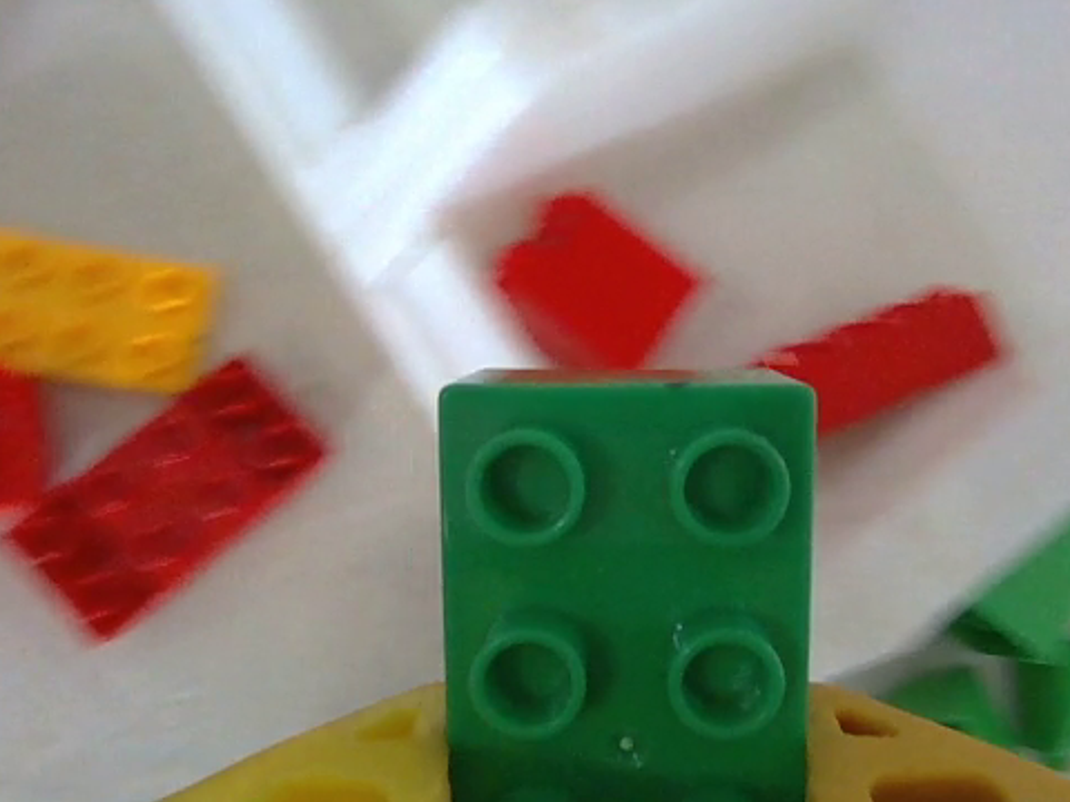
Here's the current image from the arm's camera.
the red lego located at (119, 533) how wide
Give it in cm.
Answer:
The physical width of the red lego located at (119, 533) comes out to 3.2 centimeters.
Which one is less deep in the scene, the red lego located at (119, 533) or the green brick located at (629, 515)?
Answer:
Between the red lego located at (119, 533) and the green brick located at (629, 515), the one that comes first in depth is the green brick.
